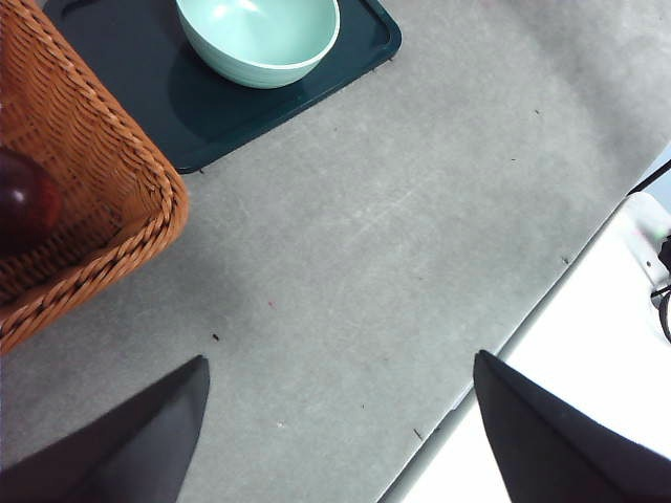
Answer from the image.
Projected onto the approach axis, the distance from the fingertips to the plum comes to 13.5 cm.
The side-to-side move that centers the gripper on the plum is 16.7 cm left.
